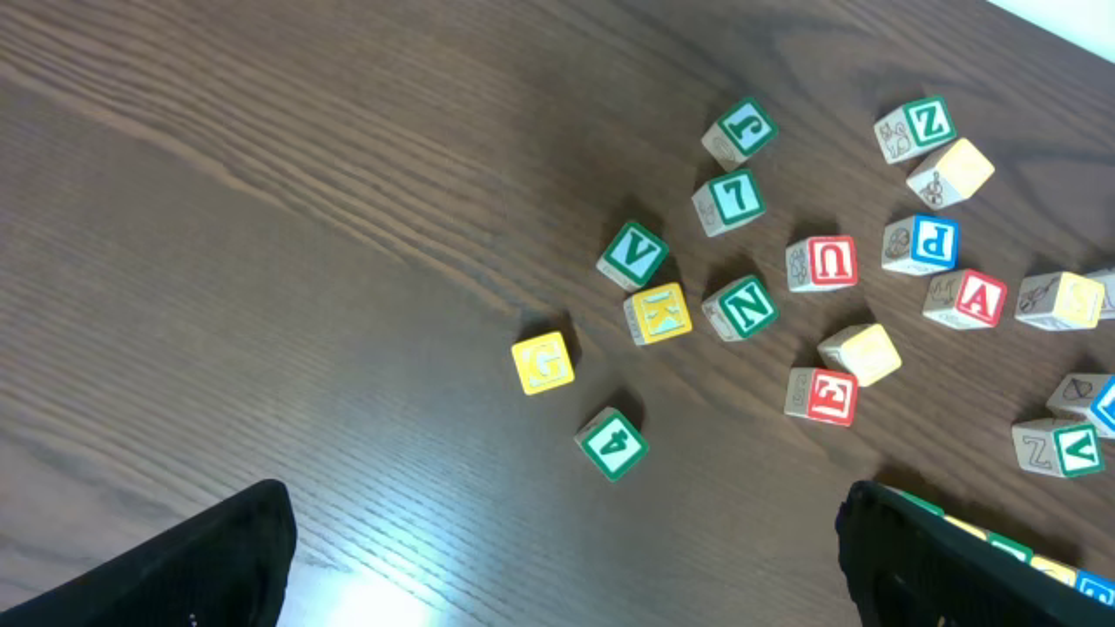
Prompt: Is the yellow-topped cube near (544, 364) more than 1.4cm in width? (Y/N)
Response: Y.

Prompt: How wide is the green-framed cube near (633, 258) where the fingers would close on it?
Response: 3.1cm.

Prompt: Camera distance of the yellow-topped cube near (544, 364)?
Response: 32.7cm.

Prompt: distance camera the green-framed cube near (633, 258)
Response: 33.6cm.

